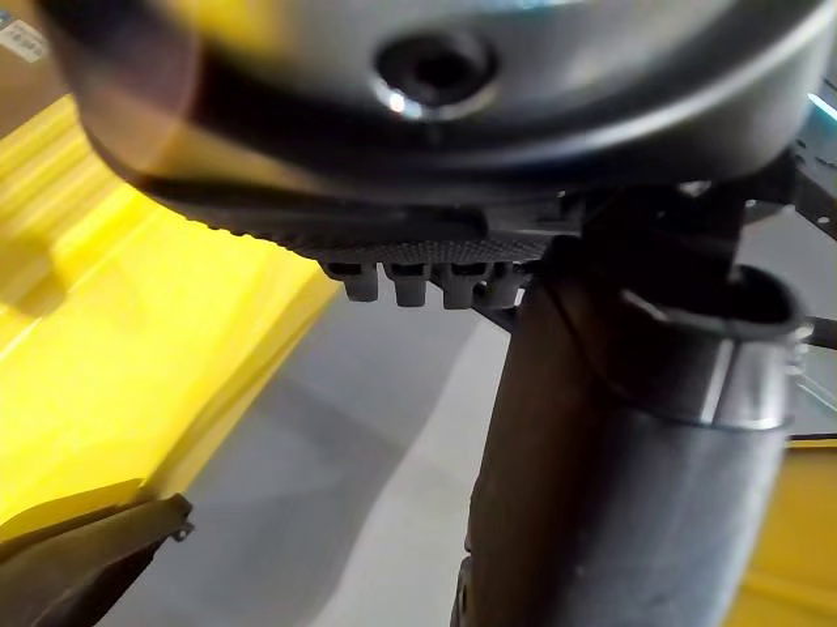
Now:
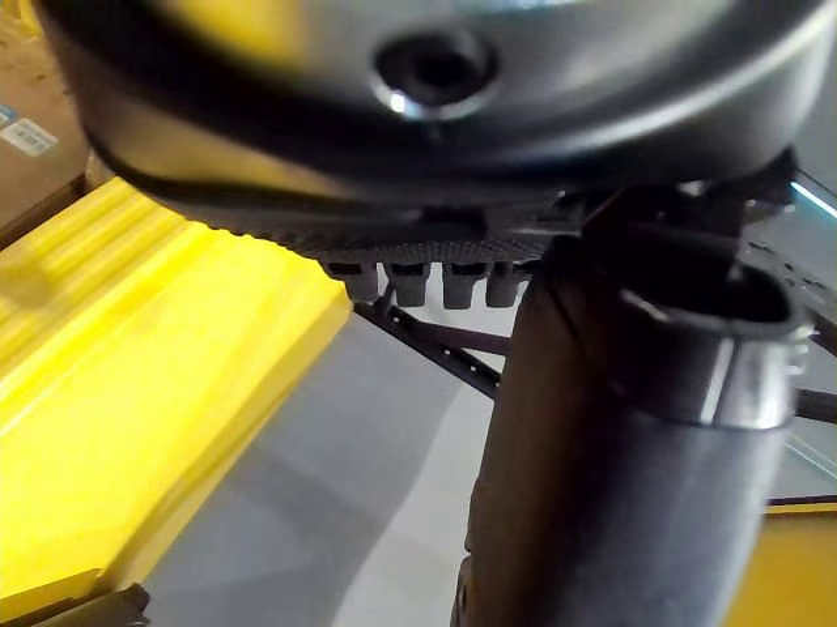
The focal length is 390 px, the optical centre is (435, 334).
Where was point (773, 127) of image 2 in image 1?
on the gripper
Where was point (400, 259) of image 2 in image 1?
on the gripper
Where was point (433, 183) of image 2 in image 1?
on the gripper
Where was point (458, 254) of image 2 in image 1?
on the gripper
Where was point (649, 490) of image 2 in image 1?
on the gripper
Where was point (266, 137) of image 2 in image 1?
on the gripper
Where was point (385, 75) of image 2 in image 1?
on the gripper
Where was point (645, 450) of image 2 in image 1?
on the gripper
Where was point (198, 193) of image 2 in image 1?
on the gripper
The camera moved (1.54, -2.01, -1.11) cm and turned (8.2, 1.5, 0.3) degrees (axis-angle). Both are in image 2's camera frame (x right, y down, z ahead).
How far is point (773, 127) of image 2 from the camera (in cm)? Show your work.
In image 1: it moves with the camera, so can't triangulate
Depth: about 4.7 cm
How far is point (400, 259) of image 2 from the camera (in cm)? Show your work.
In image 1: it moves with the camera, so can't triangulate
Depth: about 8.0 cm
